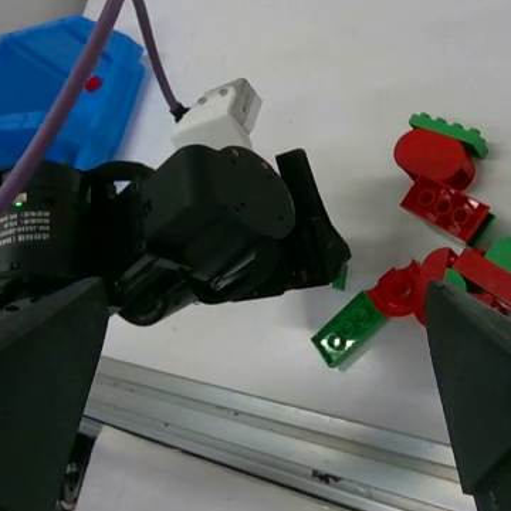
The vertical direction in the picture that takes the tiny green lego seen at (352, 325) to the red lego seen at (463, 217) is up.
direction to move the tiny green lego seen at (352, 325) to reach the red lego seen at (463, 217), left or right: right
